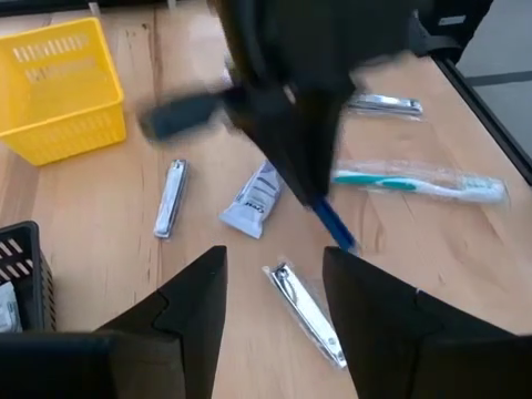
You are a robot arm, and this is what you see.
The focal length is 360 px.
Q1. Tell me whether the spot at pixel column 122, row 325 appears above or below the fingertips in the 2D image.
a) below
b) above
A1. a)

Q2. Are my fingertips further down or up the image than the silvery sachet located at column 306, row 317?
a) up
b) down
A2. a)

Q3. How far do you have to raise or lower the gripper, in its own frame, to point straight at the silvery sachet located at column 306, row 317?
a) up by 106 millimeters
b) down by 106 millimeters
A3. b)

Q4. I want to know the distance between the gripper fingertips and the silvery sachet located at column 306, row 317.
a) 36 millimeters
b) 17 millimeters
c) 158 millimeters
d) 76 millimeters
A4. c)

